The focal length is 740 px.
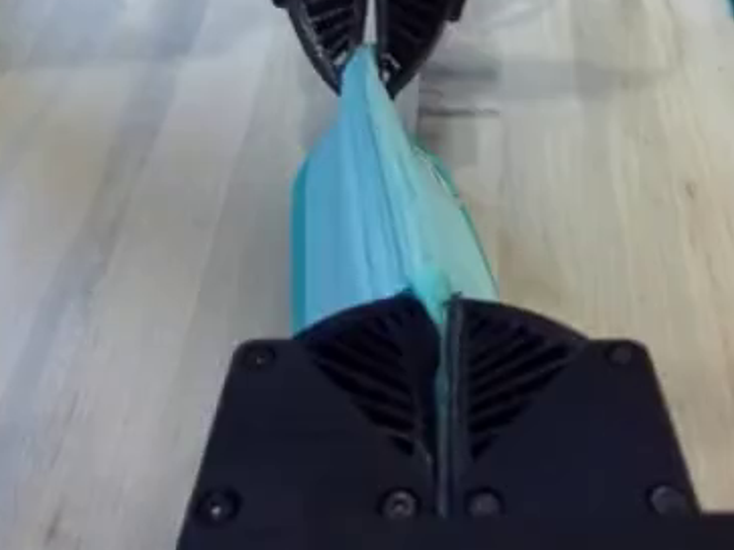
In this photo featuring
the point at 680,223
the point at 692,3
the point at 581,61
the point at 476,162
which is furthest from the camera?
the point at 692,3

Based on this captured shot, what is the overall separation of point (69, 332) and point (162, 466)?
0.079 metres

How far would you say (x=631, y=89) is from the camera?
413 mm

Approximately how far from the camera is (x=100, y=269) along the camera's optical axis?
35.9 centimetres

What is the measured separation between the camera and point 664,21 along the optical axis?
17.53 inches

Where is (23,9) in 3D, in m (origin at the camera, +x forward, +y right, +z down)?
(0.467, -0.209, -0.163)

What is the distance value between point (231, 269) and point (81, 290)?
67 millimetres

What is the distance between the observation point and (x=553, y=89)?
41.5 cm

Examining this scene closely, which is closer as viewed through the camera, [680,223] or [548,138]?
[680,223]

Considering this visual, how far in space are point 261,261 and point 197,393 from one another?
0.069 m

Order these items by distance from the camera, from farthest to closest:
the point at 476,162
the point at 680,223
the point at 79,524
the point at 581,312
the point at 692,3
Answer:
the point at 692,3, the point at 476,162, the point at 680,223, the point at 581,312, the point at 79,524

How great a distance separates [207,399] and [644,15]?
350 millimetres

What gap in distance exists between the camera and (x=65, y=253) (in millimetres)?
365

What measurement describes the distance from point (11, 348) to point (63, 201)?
82 millimetres

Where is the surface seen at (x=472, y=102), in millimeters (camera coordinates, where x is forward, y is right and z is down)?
(410, 59, -98)

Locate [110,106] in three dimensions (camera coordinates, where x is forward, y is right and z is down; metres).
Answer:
(0.419, -0.141, -0.094)

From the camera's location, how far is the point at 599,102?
0.407 meters

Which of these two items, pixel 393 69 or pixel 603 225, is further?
pixel 603 225

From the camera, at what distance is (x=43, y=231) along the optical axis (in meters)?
0.372

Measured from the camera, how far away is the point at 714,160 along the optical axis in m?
0.380

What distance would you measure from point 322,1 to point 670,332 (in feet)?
0.691

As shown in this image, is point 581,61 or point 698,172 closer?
point 698,172

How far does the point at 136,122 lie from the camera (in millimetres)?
411
